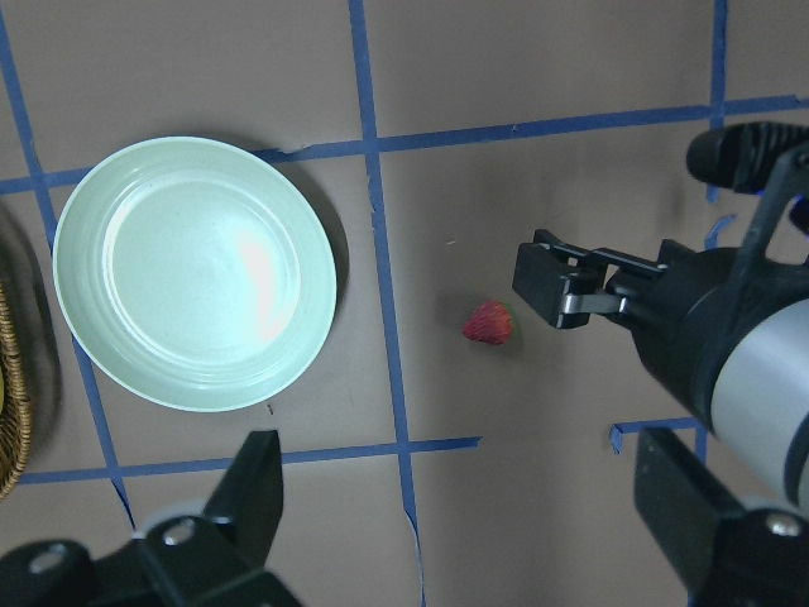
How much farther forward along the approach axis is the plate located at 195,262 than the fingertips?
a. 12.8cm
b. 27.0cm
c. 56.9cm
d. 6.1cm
b. 27.0cm
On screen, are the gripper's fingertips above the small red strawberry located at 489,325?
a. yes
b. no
b. no
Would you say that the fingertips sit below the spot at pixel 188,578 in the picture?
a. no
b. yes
a. no
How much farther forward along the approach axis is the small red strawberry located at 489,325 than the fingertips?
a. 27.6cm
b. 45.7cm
a. 27.6cm
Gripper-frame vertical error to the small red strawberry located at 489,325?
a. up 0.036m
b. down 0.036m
b. down 0.036m
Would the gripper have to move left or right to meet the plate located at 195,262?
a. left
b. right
a. left
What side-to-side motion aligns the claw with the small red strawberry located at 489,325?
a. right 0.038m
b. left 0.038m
a. right 0.038m
